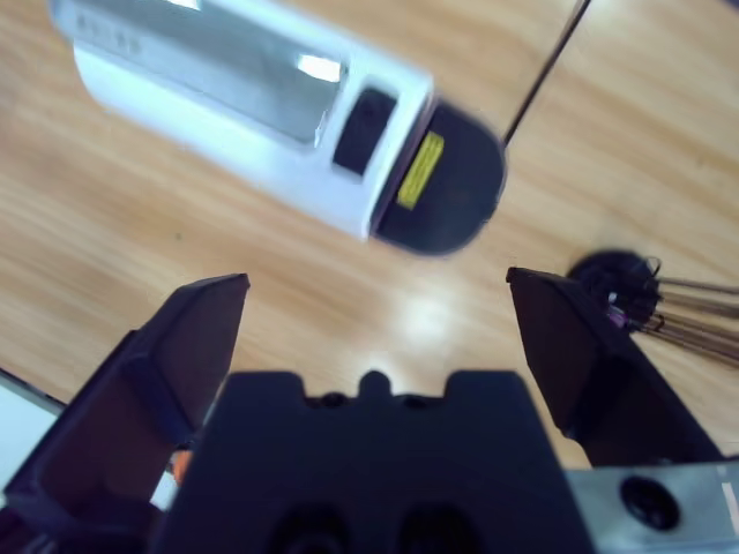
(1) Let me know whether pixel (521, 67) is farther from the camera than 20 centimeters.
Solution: Yes
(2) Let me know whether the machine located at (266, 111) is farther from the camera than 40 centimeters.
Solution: No
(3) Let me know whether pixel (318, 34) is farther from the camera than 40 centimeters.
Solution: No
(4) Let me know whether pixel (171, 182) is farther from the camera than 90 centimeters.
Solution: No
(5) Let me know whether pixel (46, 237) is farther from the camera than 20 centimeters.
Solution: Yes
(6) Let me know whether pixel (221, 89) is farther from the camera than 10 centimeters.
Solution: Yes
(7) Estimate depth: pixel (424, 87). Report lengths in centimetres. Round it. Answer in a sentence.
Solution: It's 19 centimeters away.
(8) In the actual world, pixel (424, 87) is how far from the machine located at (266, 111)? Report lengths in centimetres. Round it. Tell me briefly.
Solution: About 9 centimeters apart.
